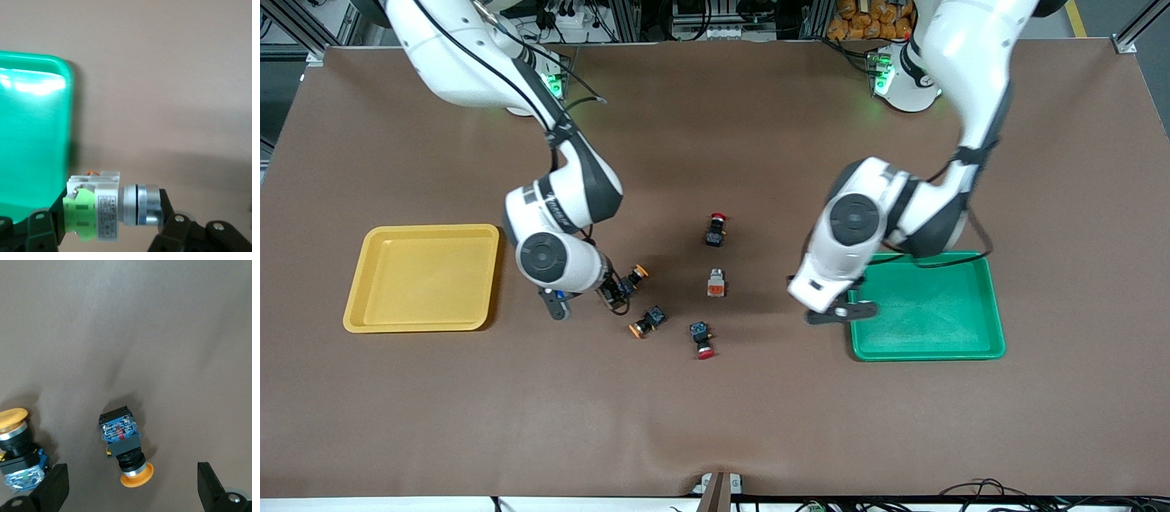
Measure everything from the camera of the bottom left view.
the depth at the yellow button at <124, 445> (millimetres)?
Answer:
~225 mm
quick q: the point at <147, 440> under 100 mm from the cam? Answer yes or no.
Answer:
No
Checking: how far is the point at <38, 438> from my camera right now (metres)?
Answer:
~0.245 m
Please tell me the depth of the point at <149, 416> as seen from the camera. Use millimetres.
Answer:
~252 mm
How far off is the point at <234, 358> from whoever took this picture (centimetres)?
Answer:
~24.7 cm
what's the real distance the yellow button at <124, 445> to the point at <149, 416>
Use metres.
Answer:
~0.047 m
